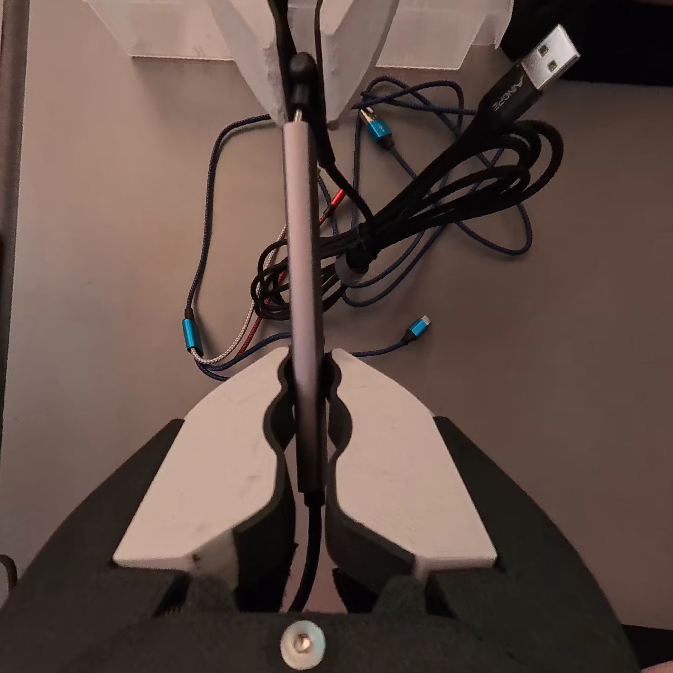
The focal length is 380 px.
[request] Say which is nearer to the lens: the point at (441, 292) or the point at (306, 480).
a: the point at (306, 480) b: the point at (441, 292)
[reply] a
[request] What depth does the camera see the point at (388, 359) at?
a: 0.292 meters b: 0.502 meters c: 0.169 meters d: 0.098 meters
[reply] a
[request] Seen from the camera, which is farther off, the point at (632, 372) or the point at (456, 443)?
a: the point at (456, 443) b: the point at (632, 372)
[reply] b
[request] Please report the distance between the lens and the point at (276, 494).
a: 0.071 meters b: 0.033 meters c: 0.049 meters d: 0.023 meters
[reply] a
